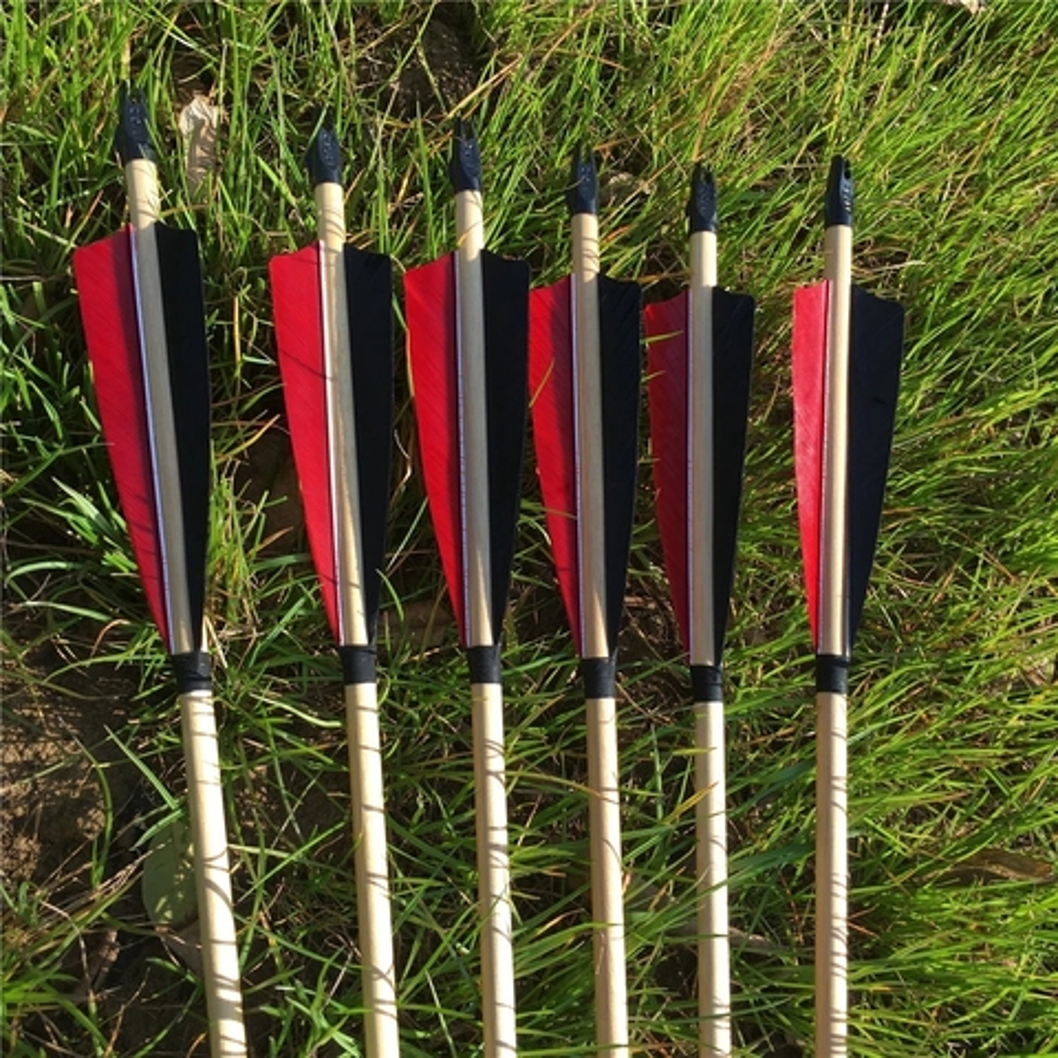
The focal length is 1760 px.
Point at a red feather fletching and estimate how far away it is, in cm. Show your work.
Pixel: (122, 400)
Opposite edges: (100, 241), (170, 646)
Apparent span = √((170 − 100)² + (646 − 241)²) = 411 px
Actual span ≈ 12.5 cm
Depth = focal length × actual span ÷ apparent span = 1760 × 12.5 ÷ 411 = 53.5 cm
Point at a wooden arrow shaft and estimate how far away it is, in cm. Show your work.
Pixel: (342, 413)
Opposite edges: (329, 184), (351, 642)
Apparent span = √((351 − 329)² + (642 − 184)²) = 459 px
Actual span ≈ 14.3 cm
Depth = focal length × actual span ÷ apparent span = 1760 × 14.3 ÷ 459 = 54.8 cm
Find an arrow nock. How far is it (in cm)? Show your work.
Pixel: (133, 126)
Opposite edges: (126, 82), (133, 159)
Apparent span = √((133 − 126)² + (159 − 82)²) = 77 px
Actual span ≈ 2.3 cm
Depth = focal length × actual span ÷ apparent span = 1760 × 2.3 ÷ 77 = 52.6 cm
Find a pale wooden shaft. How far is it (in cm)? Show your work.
Pixel: (162, 402)
Opposite edges: (139, 159), (184, 653)
Apparent span = √((184 − 139)² + (653 − 159)²) = 496 px
Actual span ≈ 15.0 cm
Depth = focal length × actual span ÷ apparent span = 1760 × 15.0 ÷ 496 = 53.2 cm
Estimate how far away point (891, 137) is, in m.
0.650
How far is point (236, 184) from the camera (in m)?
0.578
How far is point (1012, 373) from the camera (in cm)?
64.6
